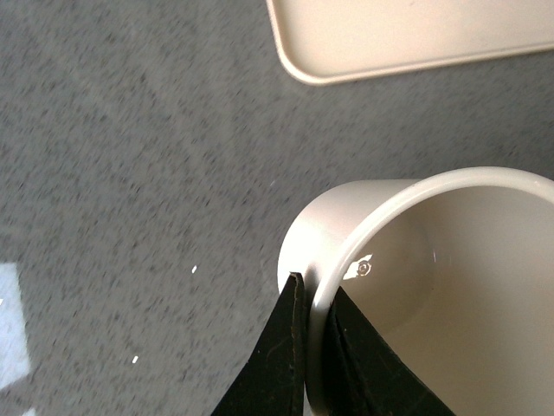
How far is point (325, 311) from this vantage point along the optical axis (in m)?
0.08

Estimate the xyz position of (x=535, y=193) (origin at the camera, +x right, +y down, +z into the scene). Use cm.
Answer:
(5.9, -0.4, 7.8)

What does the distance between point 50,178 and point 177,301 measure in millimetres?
129

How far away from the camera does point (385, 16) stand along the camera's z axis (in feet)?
0.95

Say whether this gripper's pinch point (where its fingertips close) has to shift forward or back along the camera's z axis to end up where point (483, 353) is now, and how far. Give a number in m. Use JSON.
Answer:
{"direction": "forward", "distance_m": 0.029}

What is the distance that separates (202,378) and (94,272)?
0.11 meters

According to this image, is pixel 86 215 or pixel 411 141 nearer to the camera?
pixel 86 215

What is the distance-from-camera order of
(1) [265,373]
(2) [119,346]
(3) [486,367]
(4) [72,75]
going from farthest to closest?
(4) [72,75]
(2) [119,346]
(3) [486,367]
(1) [265,373]

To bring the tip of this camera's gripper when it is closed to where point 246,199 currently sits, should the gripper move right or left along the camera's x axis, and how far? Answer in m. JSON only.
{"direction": "left", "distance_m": 0.031}

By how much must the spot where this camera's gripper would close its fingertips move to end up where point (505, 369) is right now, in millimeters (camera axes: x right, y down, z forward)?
(72, 34, 20)

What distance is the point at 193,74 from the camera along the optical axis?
0.885 feet

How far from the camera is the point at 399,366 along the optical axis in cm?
6.7

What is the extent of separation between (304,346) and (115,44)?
284 millimetres

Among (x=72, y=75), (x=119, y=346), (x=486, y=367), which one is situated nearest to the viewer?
(x=486, y=367)

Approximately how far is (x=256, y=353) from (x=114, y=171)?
22.5cm

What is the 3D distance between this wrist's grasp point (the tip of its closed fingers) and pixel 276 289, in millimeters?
152

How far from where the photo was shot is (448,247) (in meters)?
0.16

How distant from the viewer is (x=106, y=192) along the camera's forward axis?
0.25m

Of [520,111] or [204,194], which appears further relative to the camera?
[520,111]

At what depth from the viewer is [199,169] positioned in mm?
258

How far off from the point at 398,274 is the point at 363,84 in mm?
173

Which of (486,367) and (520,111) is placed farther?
(520,111)

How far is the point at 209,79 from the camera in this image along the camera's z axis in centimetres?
27.0

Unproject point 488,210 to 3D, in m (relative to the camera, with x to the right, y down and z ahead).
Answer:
(0.073, -0.001, 0.117)

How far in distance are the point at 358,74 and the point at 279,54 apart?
6.6cm

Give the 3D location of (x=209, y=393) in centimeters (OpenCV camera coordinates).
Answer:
(-4.6, 12.5, 23.6)

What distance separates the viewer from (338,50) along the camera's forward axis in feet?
0.93
